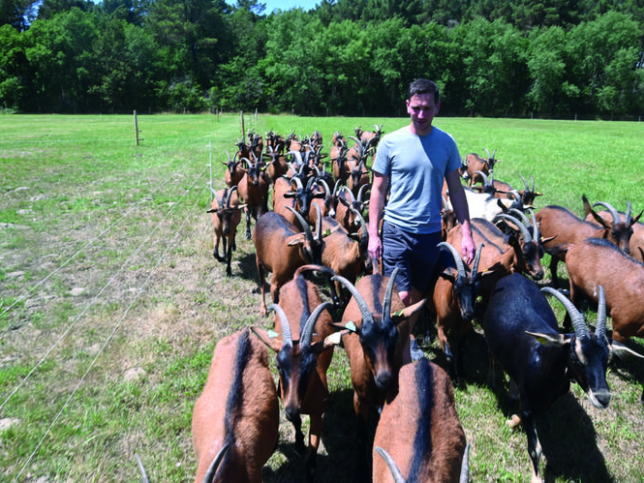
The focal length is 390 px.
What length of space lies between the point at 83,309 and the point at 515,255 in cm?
705

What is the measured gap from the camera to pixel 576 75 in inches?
2446

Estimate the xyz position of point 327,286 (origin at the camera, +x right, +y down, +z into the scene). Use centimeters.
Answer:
(12, 93, 795)

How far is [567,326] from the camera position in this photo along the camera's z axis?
19.7 ft

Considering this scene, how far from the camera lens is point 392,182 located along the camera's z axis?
13.3 feet

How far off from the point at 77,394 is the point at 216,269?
13.2 ft

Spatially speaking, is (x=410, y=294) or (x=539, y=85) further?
(x=539, y=85)

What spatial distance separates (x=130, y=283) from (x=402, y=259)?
5.63m

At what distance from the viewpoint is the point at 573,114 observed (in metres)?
61.2

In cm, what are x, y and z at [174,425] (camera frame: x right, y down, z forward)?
(-163, 204, 438)

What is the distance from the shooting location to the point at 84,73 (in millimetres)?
65392

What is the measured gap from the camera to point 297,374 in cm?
339

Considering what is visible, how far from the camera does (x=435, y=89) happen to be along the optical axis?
3675mm

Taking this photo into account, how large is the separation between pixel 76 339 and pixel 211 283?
2737 mm

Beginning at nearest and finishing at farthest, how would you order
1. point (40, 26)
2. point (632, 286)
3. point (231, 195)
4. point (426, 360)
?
1. point (426, 360)
2. point (632, 286)
3. point (231, 195)
4. point (40, 26)

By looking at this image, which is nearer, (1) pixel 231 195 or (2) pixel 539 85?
(1) pixel 231 195

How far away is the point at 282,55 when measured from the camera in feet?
239

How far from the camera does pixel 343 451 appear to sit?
13.7 feet

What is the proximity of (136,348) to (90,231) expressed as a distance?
18.1ft

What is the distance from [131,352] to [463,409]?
4.46 meters

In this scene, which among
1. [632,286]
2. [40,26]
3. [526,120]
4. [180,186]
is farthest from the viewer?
[40,26]

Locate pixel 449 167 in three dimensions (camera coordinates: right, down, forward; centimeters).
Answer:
(133, -77, 401)

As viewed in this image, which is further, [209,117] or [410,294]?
[209,117]
